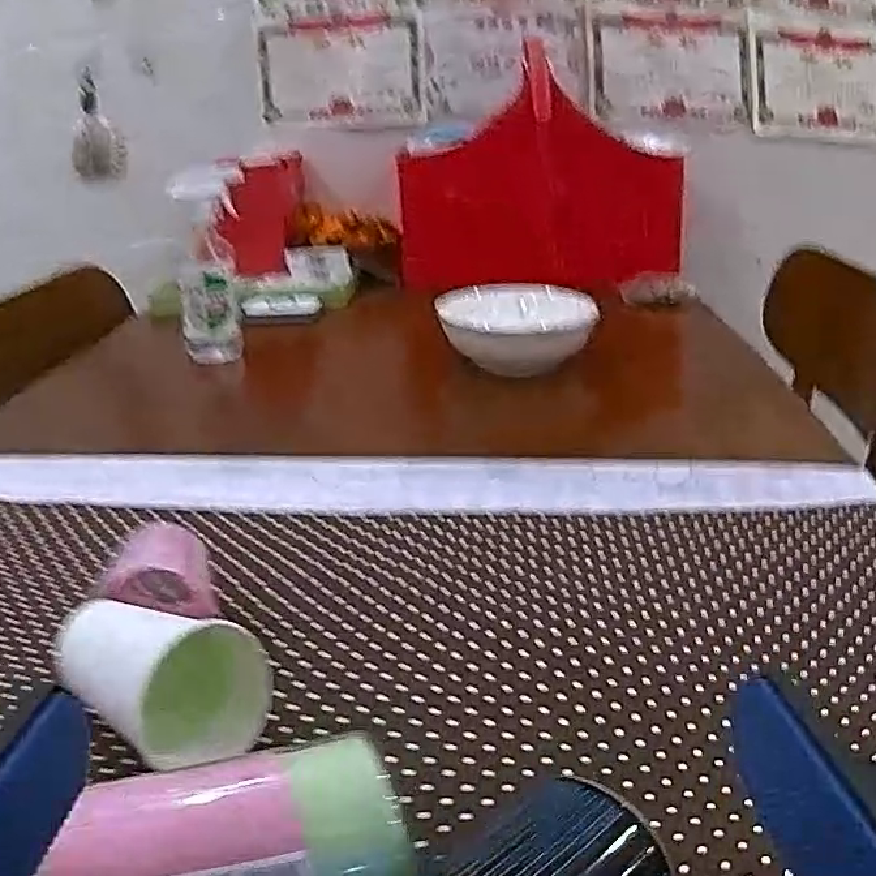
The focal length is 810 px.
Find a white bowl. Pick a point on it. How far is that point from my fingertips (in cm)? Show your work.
Where the fingertips would meet: at (417, 680), depth ~ 12.9 cm
White bowl: at (503, 326), depth ~ 84.3 cm
Ahead = object depth - fingertip depth = 84.3 - 12.9 = 71.4 cm
Right of the fingertips ~ 9.8 cm
Down from the fingertips ~ -17.7 cm
Straight-line distance = sqrt(ahead**2 + right**2 + down**2) = sqrt(71.4**2 + 9.8**2 + (-17.7)**2) = 74.2 cm
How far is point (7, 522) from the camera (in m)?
0.558
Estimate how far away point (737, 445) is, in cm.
62.8
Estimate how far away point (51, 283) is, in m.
1.075
